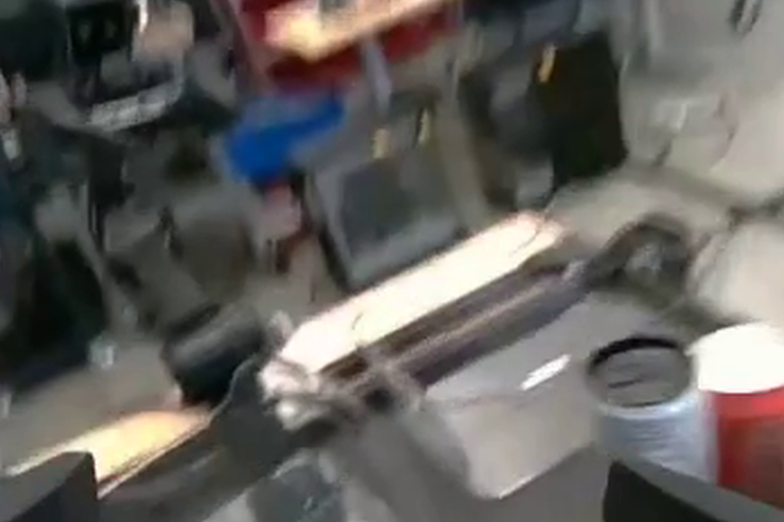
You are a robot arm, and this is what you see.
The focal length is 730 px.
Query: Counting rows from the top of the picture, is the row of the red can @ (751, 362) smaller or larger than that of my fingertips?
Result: Smaller.
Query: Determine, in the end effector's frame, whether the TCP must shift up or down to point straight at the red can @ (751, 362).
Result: Down.
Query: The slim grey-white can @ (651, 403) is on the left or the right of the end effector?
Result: right
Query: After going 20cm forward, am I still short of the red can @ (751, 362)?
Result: Yes.
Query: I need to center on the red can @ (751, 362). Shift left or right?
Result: right
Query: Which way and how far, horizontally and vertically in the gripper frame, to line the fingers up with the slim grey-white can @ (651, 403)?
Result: Right 16.3cm / down 8.9cm.
